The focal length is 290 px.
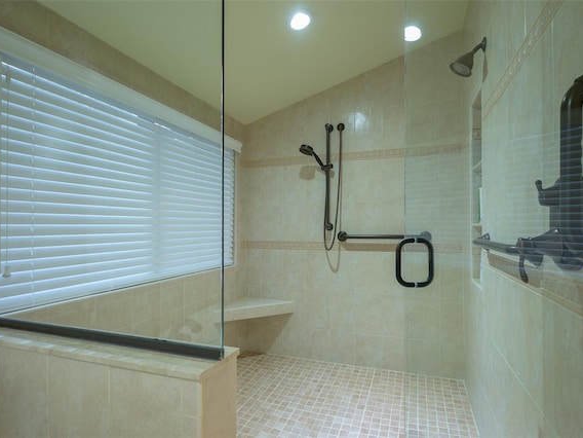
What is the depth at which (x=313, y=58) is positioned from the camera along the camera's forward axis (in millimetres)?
2117

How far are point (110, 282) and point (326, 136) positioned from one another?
75.0 inches

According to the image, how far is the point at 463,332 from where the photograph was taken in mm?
1547

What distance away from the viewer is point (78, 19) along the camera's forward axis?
137 cm

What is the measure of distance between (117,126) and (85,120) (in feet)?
0.48

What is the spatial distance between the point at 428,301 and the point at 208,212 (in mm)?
1376

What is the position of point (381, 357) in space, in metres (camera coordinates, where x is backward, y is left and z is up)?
(-2.33, -0.74, -1.13)

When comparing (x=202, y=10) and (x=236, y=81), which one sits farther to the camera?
(x=236, y=81)

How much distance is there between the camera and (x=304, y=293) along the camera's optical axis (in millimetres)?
2587

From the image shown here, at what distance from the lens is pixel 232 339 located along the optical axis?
2.60m

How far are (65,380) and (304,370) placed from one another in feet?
6.01

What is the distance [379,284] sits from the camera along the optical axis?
2.37 meters

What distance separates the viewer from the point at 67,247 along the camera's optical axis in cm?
138

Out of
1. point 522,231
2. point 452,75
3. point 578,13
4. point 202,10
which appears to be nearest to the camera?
point 578,13

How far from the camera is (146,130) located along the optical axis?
1674 mm

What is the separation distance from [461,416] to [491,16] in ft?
6.73

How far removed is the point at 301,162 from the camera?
2.61 metres

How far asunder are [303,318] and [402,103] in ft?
6.63

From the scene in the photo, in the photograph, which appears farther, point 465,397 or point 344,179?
point 344,179

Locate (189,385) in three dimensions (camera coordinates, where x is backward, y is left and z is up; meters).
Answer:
(-0.73, 0.25, -0.41)

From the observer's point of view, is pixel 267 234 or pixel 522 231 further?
pixel 267 234

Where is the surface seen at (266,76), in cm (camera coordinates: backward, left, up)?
(-219, 19, 108)

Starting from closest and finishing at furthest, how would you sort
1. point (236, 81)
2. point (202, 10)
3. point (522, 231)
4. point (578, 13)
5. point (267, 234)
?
point (578, 13) → point (522, 231) → point (202, 10) → point (236, 81) → point (267, 234)
